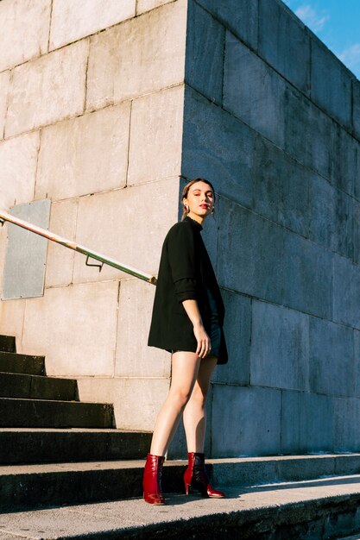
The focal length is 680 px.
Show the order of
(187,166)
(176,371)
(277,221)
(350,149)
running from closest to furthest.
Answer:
(176,371) < (187,166) < (277,221) < (350,149)

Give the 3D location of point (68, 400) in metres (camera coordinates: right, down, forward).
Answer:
(-0.98, 1.15, 5.95)

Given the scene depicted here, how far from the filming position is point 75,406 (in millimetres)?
5340

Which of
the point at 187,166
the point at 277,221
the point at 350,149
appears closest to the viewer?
the point at 187,166

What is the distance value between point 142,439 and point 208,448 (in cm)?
73

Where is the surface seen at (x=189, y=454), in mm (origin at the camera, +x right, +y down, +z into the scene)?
(60, 1160, 4254)

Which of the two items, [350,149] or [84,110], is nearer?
[84,110]

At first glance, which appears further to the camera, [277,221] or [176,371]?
[277,221]

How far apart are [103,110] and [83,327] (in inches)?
83.4

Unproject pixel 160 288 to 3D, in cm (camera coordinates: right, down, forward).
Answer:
(-12, 12, 420)

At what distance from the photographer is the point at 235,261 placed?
634 centimetres

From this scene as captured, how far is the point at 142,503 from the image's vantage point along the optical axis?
3941mm

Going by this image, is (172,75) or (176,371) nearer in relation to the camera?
(176,371)

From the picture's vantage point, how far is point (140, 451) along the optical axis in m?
5.16

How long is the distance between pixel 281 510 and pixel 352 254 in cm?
471

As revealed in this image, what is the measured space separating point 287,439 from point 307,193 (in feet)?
8.97

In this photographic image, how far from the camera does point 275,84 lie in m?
7.35

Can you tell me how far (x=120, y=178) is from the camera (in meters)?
6.26

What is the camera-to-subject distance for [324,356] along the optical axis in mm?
7543

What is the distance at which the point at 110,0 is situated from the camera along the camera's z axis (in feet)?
22.4

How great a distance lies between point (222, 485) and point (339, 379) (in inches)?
123

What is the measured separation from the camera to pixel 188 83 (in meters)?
6.12

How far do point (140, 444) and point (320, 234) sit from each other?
3.68 metres
